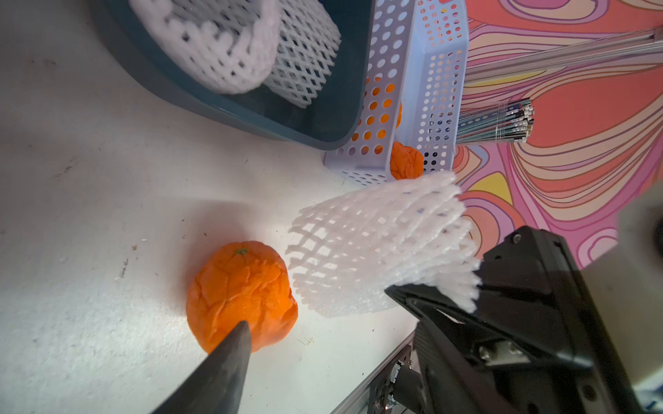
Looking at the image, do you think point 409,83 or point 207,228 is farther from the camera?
point 409,83

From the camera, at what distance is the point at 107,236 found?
123 mm

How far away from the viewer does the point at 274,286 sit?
15.0 centimetres

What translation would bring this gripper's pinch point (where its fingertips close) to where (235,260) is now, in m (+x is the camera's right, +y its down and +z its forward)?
(-0.062, -0.016, 0.053)

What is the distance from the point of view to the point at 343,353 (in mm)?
329

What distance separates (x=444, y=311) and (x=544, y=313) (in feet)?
0.157

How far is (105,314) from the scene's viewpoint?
125mm

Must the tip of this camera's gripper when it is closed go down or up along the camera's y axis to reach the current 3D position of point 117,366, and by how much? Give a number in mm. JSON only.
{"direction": "down", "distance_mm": 36}

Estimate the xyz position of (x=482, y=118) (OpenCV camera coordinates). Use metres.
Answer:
(0.320, -0.170, 0.491)

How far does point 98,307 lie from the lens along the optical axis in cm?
12.2

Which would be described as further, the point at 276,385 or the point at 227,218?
the point at 276,385

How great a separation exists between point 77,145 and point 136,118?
1.11 inches

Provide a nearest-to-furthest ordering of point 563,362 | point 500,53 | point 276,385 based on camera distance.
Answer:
point 563,362 → point 276,385 → point 500,53

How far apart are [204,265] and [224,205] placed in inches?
1.63

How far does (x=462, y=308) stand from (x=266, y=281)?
11.5cm

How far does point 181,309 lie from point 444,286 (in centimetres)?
16.7

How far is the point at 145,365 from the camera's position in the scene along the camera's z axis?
0.141 metres

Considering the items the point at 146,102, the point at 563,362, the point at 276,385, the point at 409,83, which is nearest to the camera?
the point at 563,362

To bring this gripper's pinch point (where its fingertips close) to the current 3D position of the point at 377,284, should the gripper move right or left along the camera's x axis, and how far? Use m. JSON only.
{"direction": "right", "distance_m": 0.028}

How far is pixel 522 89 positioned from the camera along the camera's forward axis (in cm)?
65.5

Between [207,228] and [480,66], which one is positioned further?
[480,66]

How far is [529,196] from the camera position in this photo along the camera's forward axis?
61.9 cm

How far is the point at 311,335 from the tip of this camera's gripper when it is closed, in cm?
19.9

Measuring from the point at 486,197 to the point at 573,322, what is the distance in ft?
2.141

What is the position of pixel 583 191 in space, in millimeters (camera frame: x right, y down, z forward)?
(607, -27, 558)

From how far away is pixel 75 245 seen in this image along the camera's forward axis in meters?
0.114

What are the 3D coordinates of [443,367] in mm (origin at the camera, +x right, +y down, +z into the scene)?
(35, 48, 73)
